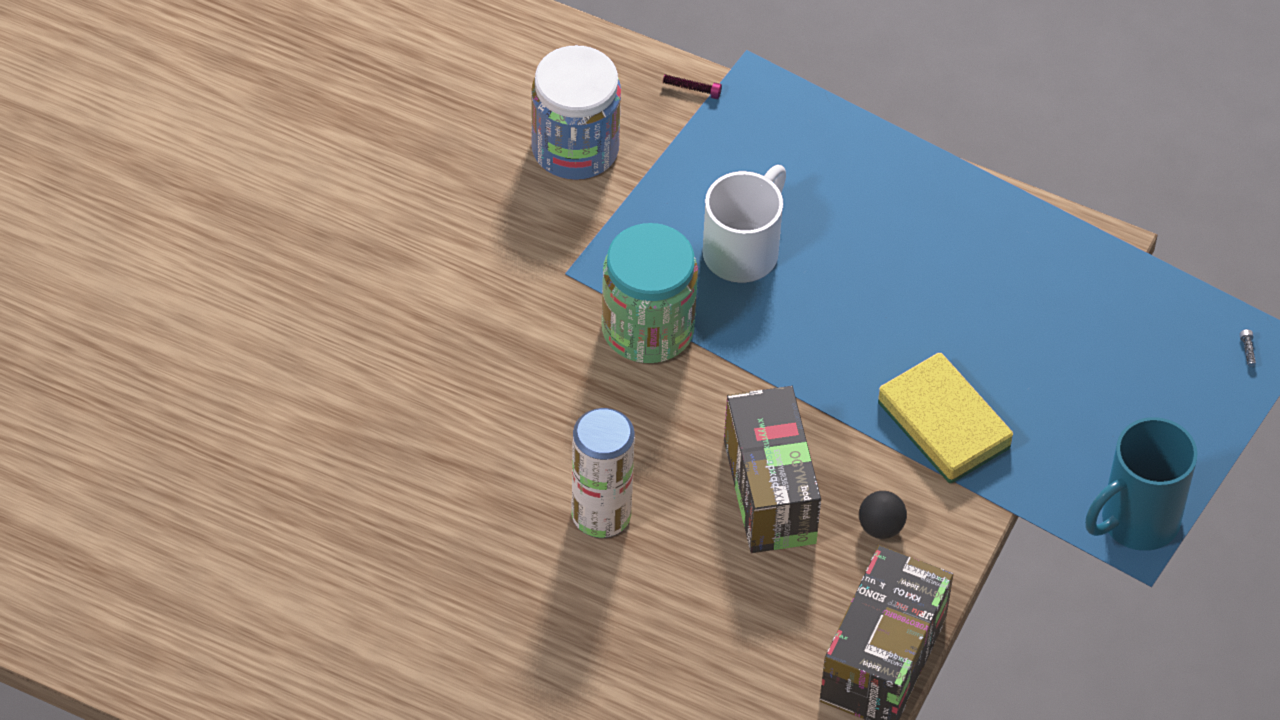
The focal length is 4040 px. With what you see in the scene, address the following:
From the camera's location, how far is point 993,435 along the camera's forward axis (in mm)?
3606

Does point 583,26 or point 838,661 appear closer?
point 838,661

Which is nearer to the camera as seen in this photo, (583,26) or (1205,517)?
(583,26)

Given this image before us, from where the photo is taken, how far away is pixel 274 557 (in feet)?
11.633

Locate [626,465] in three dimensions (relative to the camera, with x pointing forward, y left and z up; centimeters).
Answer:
(348.2, 1.2, -9.1)

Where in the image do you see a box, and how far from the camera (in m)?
(885,636), 3.425 m

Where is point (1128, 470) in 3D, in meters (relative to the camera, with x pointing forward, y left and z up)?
(3.489, -0.422, -0.095)

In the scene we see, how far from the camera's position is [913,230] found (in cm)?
376.4

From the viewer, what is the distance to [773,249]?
3.708 m

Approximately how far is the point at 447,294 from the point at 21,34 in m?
0.513

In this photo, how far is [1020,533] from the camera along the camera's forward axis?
468.5 centimetres

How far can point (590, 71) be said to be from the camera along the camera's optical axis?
3.727 metres

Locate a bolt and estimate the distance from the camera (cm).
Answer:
(1248,346), 368.6 cm

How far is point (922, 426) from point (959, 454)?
4.3 centimetres

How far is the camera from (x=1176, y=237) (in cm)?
493.4

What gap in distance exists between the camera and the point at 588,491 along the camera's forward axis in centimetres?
350.4

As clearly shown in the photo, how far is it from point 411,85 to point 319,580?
558 millimetres

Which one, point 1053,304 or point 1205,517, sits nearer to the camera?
point 1053,304

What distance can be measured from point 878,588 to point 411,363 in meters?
0.502
